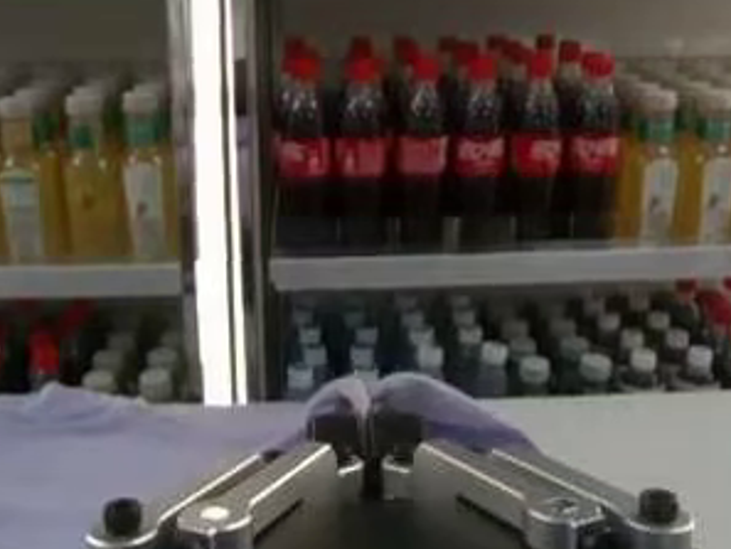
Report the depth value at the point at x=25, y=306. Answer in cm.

It's 114.3 cm away.

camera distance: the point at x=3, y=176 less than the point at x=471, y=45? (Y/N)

Y.

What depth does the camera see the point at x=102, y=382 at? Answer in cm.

Somewhere near 101.2 cm.

